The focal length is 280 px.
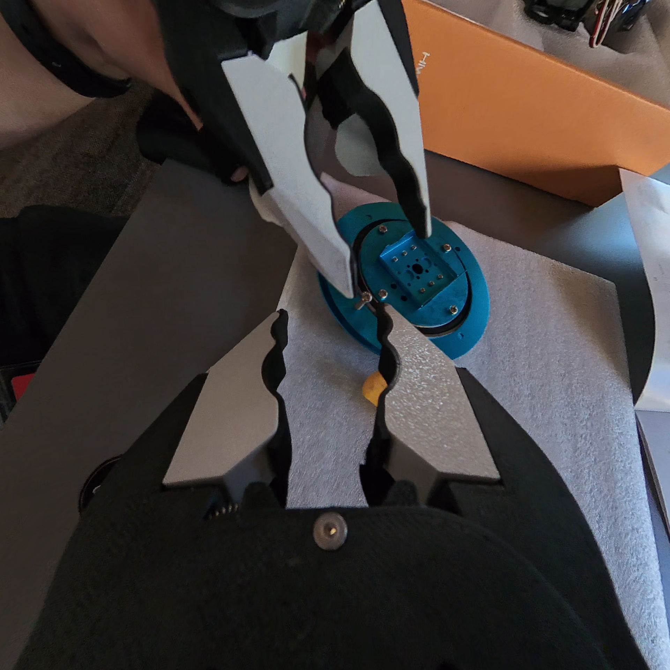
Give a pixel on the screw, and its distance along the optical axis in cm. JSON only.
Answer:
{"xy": [363, 299], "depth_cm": 16.4}

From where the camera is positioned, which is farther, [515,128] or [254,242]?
[515,128]

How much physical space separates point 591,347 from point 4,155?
1.572 metres

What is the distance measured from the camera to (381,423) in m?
0.075

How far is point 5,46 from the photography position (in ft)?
0.484

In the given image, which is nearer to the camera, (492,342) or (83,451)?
(83,451)

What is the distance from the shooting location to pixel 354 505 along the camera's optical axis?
0.510 ft

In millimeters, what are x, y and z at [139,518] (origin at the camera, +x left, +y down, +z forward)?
(39, 36, 56)

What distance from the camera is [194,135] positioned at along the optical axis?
0.193m

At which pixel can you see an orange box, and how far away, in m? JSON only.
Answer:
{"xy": [526, 116], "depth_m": 0.224}

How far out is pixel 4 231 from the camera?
275 mm

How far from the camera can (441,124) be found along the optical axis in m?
0.240

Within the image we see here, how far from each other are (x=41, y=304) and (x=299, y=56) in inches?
11.76

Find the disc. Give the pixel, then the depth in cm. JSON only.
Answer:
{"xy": [467, 326], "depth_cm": 18.6}

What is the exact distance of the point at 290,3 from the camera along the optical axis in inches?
4.01

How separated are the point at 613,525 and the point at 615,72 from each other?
1.208ft

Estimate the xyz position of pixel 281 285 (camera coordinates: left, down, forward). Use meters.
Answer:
(0.036, -0.033, 0.191)

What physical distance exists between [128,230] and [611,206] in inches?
17.56

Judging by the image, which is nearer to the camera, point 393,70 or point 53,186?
point 393,70

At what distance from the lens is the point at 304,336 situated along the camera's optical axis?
181mm
